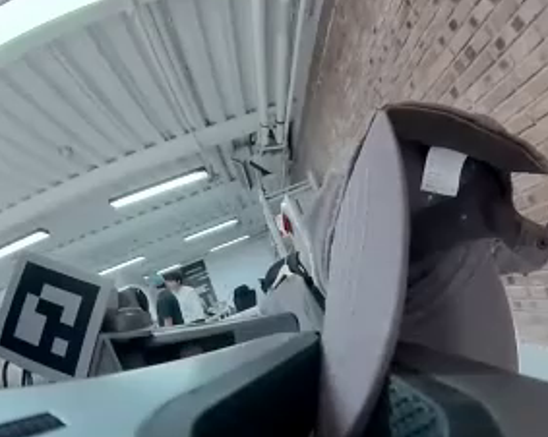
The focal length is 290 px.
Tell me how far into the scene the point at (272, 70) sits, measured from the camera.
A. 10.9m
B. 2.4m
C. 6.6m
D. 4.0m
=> B
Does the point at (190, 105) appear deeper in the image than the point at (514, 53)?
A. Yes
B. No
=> A
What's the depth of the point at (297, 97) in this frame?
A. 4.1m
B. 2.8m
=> B
